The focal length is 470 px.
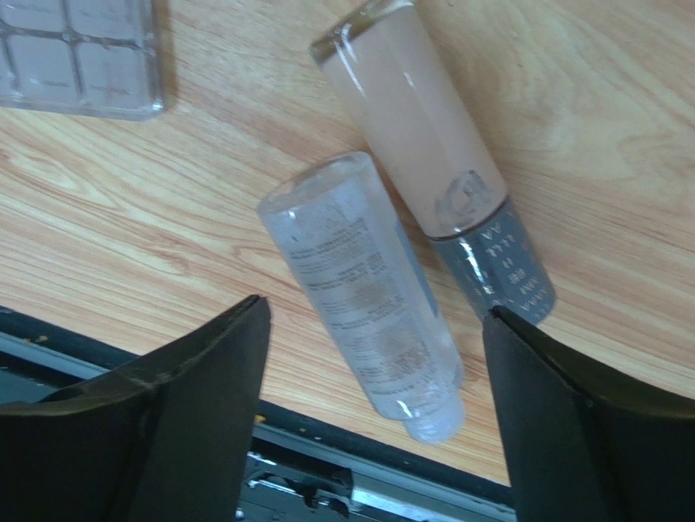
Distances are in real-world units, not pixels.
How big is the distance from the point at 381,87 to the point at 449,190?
0.036 metres

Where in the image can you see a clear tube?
(363, 283)

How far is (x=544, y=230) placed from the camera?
17.4 cm

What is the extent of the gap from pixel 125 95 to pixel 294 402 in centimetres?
15.1

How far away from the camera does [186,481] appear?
89 mm

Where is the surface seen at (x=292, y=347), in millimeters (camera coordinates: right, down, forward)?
(-24, 39, 214)

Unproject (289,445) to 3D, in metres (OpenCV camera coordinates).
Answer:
(-0.030, 0.097, 0.249)

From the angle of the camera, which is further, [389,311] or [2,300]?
[2,300]

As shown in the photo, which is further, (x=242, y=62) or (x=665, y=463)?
(x=242, y=62)

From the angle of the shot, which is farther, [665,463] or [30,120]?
[30,120]

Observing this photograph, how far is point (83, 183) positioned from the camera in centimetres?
18.5

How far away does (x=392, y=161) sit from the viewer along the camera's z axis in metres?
0.142

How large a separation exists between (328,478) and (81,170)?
0.191m

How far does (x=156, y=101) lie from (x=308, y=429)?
168 millimetres

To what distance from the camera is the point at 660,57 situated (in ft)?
0.465

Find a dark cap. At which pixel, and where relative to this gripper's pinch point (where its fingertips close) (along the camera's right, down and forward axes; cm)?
[496, 263], offset (3.9, -1.6, 0.1)

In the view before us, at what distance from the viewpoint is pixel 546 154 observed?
0.160 meters

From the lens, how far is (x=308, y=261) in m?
0.149

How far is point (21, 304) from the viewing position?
0.218 meters
